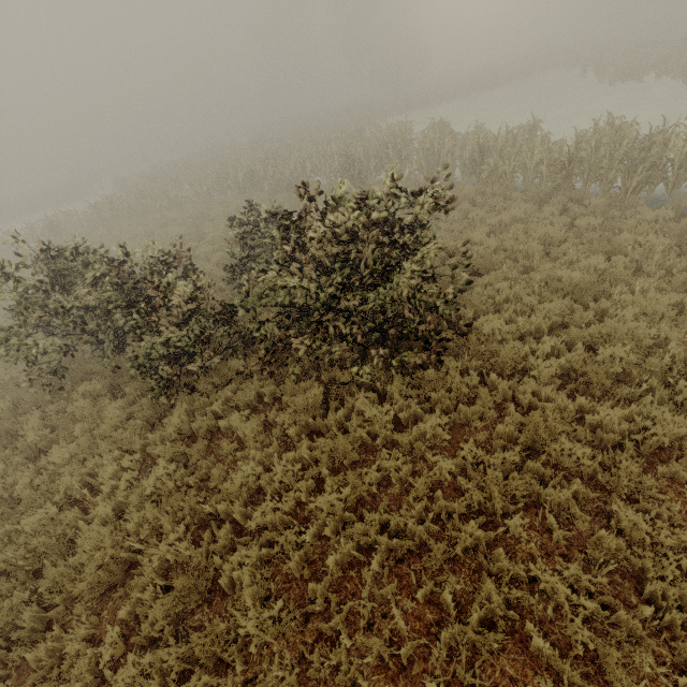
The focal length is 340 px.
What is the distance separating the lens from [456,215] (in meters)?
11.9

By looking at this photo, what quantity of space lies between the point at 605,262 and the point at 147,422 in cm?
1092

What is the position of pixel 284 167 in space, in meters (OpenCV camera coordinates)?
(-3.59, -10.76, 21.06)

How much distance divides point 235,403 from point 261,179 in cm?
2165

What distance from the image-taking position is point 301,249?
5.71 m

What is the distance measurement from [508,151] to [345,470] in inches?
569

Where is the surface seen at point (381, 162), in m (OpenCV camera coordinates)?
(2.22, -10.56, 20.05)

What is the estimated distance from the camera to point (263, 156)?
26125 millimetres

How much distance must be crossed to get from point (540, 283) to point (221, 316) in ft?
23.1

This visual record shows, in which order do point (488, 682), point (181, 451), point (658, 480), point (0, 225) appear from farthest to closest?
point (0, 225), point (181, 451), point (658, 480), point (488, 682)

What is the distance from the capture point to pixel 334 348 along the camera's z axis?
5.67 metres

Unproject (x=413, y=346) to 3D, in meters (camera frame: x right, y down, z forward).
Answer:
(1.43, 0.05, 6.99)

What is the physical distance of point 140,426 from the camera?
23.8 ft

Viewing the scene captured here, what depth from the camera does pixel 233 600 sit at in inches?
176

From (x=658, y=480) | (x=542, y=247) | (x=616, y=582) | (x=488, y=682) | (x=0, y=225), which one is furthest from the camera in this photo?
(x=0, y=225)

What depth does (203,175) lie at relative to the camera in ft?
82.7

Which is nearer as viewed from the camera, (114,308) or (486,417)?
(486,417)

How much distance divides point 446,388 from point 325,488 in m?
2.64

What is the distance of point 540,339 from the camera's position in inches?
270

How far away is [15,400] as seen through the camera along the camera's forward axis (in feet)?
29.1

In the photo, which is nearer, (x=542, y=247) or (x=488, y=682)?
(x=488, y=682)

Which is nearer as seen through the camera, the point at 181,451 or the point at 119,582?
the point at 119,582
